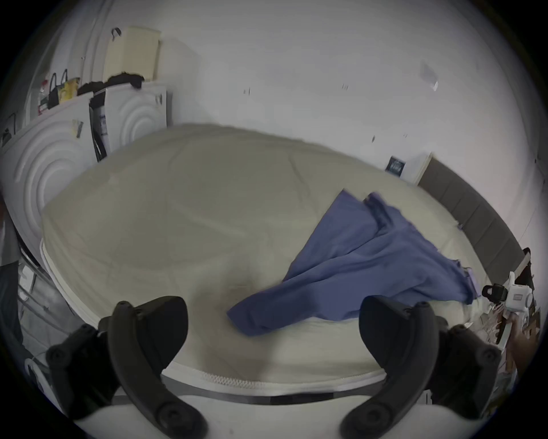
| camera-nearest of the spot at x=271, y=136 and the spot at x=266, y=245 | The spot at x=266, y=245. |
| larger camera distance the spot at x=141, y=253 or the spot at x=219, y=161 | The spot at x=219, y=161. |
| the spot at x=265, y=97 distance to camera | 91cm. |
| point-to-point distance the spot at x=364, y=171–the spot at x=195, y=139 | 87cm. |
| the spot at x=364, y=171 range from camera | 79cm. |
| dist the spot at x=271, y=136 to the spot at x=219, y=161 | 49cm. |
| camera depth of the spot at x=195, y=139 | 60cm. |
